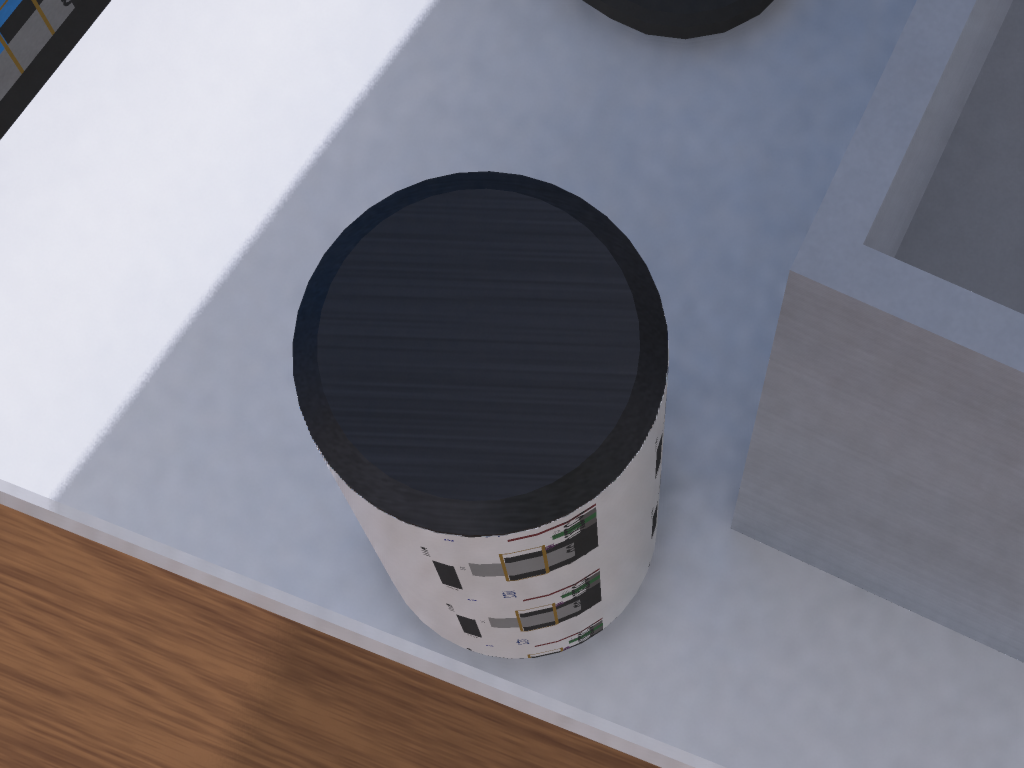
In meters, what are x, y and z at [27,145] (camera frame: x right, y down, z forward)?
(-0.098, -0.048, 0.486)

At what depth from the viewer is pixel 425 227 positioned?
1.106 feet

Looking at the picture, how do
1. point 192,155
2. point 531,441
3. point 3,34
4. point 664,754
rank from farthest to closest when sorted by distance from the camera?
point 192,155 → point 664,754 → point 3,34 → point 531,441

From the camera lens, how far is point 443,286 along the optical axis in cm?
33.5

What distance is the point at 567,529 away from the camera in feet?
1.116

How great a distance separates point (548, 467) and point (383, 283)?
3.5 centimetres

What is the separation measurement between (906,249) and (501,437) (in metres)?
0.164

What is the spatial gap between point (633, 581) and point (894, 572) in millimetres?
47

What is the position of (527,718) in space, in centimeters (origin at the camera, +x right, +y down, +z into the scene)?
(0.8, 17.2, 123.1)

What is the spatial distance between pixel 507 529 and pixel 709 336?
14.9 centimetres

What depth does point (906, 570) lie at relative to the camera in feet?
1.390

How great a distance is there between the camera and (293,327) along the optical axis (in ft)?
1.556

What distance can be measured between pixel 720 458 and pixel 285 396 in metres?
0.086

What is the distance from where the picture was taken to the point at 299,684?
4.070 ft

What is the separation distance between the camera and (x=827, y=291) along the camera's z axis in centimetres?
29.7

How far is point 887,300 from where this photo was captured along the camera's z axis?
0.965 feet

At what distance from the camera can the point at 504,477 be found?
0.328 metres

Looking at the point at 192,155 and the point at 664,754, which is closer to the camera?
the point at 664,754

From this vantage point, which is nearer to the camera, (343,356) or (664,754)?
(343,356)

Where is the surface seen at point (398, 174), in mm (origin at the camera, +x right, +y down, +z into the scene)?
(-23, -42, 481)

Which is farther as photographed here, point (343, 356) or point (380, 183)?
point (380, 183)

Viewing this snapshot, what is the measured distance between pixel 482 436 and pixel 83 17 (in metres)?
0.126

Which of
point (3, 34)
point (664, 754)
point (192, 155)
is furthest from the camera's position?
point (192, 155)
